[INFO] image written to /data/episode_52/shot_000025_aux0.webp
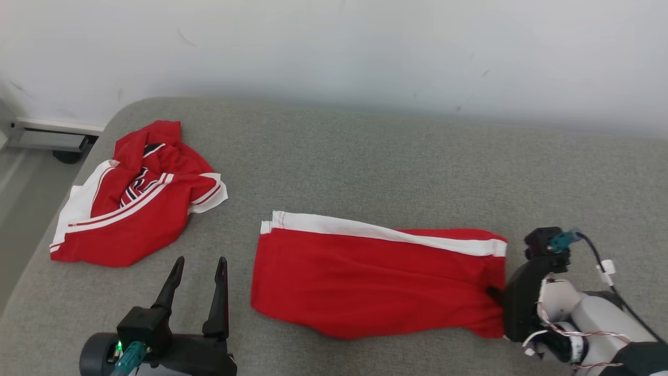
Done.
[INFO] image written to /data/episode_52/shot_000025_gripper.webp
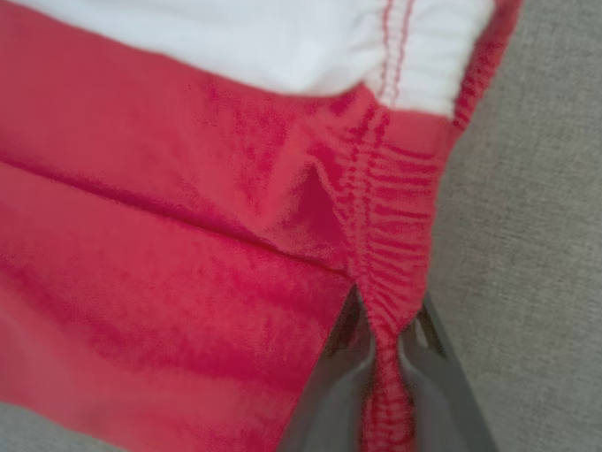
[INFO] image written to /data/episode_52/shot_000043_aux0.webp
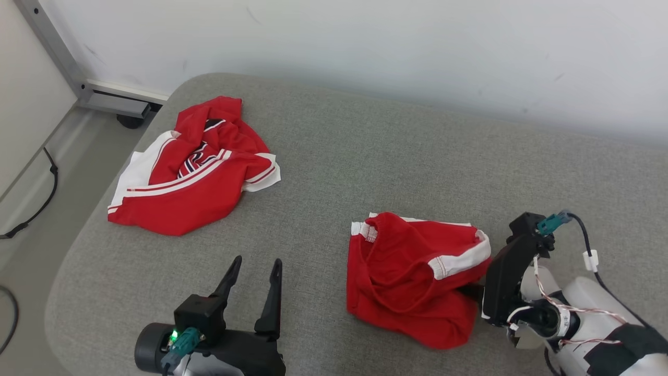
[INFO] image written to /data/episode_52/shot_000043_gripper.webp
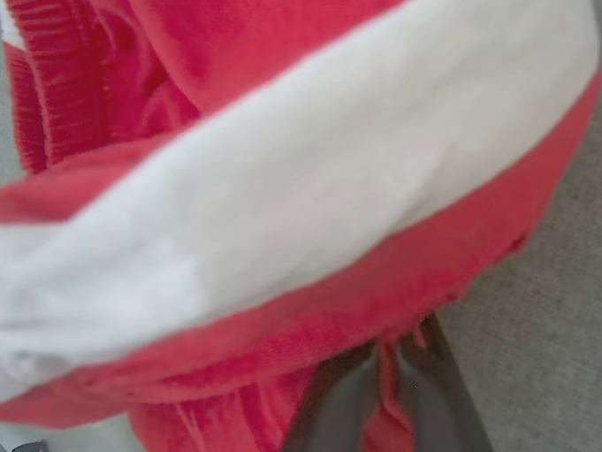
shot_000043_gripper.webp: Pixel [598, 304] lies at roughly 0.08 meters from the camera.
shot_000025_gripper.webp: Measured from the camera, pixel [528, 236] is 0.10 meters away.
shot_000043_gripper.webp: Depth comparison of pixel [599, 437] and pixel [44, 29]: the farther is pixel [44, 29].
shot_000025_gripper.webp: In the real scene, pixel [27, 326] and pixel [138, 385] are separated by 0.04 meters, point to point.
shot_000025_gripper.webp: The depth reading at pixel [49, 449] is 0.15 meters.
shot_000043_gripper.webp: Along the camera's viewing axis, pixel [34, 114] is 0.16 meters out.
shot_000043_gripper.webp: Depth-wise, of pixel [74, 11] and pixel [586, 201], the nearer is pixel [586, 201].
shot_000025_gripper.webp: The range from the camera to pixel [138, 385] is 0.13 meters.
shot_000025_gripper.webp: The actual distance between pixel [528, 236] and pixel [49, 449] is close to 0.16 meters.
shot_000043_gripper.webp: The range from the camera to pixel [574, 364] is 0.08 meters.
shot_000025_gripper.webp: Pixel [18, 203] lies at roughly 0.16 meters from the camera.
